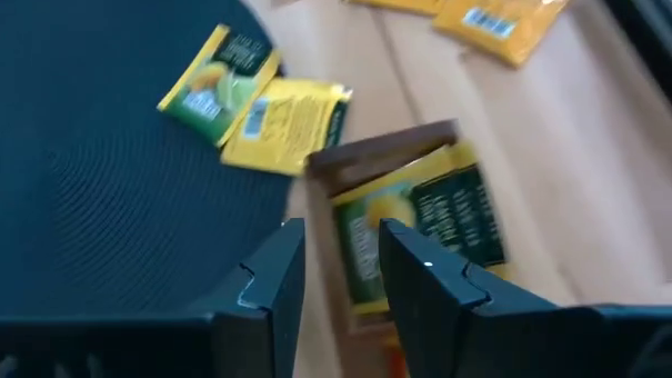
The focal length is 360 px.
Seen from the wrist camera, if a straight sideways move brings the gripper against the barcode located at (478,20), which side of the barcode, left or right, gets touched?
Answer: Left.
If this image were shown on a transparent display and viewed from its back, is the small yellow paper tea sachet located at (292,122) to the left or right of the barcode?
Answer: Right.
